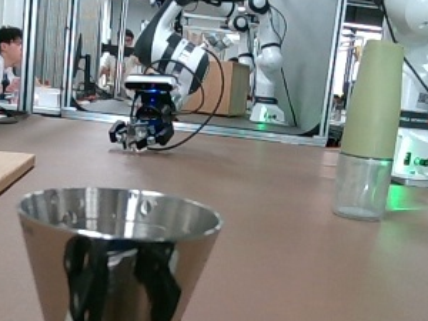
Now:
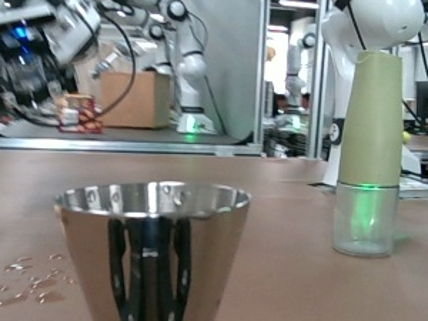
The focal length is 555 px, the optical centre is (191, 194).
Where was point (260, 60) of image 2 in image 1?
[332, 55]
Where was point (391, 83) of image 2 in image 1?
[392, 68]
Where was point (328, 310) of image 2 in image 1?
[293, 243]
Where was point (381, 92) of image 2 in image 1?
[382, 75]
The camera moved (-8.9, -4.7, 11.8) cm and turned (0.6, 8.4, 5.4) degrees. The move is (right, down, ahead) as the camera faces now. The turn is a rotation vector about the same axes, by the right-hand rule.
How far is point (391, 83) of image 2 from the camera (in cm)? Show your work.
In image 1: (392, 68)
Lens distortion: small
With the camera's turn undone = (392, 68) rotated by (-0.6, -8.4, -5.4) degrees = (292, 65)
Parallax in x = 292 − 391 = -99 px
Pixels from centre = 292 − 191 = 101 px
Depth = (focal length × move right − pixels from centre × move ahead) / parallax = (555 × (-8.9) − 101 × 11.8) / (-99) = (-4939.5 − 1191.8) / (-99) = -6131.3 / (-99) = 61.9 cm
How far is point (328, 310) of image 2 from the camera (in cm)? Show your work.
In image 1: (293, 243)
Lens distortion: small
With the camera's turn undone = (293, 243) rotated by (-0.6, -8.4, -5.4) degrees = (215, 242)
Parallax in x = 215 − 328 = -113 px
Pixels from centre = 215 − 191 = 24 px
Depth = (focal length × move right − pixels from centre × move ahead) / parallax = (555 × (-8.9) − 24 × 11.8) / (-113) = (-4939.5 − 283.2) / (-113) = -5222.7 / (-113) = 46.2 cm
